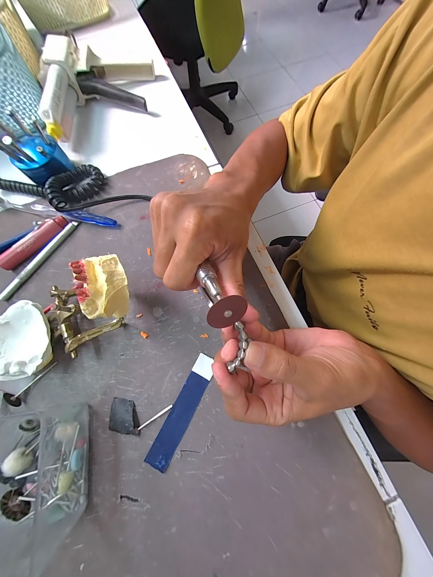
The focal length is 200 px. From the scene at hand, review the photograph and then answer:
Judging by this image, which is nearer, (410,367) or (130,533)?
(130,533)

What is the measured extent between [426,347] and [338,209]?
0.574ft

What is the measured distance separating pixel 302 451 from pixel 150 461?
5.31 inches

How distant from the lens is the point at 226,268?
0.157 metres

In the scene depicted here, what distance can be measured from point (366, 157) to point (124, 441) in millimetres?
374

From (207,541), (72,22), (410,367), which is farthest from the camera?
(72,22)

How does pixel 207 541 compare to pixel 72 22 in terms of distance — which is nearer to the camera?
pixel 207 541

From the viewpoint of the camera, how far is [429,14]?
0.162 metres

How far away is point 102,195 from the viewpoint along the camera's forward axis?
0.906 feet

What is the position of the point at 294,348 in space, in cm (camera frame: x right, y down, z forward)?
(6.9, 5.3, 17.9)

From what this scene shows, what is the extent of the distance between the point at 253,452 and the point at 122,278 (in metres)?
0.191

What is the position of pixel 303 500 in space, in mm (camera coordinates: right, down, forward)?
(73, 177, 170)

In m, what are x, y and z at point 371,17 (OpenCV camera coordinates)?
(1.193, -2.096, 1.569)

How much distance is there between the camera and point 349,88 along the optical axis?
0.213 meters

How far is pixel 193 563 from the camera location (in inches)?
6.32

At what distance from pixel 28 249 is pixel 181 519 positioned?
314mm

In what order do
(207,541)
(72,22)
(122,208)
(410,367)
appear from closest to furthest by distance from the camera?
(207,541) < (410,367) < (122,208) < (72,22)

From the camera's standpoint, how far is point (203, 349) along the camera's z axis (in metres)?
0.210

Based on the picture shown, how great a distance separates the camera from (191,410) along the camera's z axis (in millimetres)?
193

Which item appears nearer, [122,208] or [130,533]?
[130,533]

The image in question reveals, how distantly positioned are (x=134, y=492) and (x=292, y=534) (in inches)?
5.27

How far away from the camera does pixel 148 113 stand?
32.0cm

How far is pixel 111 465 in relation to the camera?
0.599 feet
